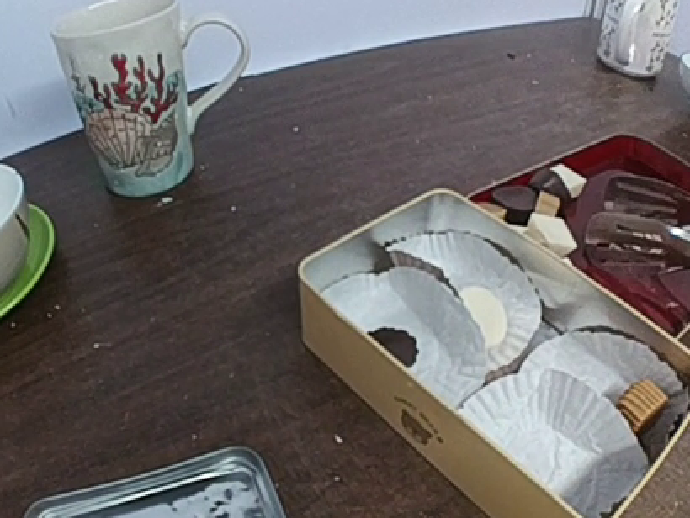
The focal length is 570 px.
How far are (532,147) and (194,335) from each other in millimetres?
332

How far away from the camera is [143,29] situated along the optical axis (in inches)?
13.03

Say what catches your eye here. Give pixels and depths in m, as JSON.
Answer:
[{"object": "box", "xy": [445, 461], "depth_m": 0.243}]

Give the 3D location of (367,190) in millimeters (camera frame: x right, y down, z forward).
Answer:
(17, -51, 419)

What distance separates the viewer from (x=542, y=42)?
0.696 m

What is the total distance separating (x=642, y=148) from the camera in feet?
1.506

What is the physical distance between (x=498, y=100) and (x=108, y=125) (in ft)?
1.216

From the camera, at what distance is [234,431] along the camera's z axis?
0.266 metres

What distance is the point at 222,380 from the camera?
290mm

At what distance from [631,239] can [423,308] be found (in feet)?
0.536

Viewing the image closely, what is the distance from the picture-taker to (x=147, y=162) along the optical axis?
39.6 centimetres

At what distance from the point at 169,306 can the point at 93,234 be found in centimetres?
10.5

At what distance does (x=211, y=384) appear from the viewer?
28.7 cm

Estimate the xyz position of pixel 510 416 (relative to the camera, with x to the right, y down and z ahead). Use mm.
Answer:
(80, 74, 257)

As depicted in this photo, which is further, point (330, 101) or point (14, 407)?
point (330, 101)

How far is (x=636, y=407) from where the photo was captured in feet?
0.798

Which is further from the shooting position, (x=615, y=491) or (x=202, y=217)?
(x=202, y=217)

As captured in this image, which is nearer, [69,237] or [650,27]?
[69,237]
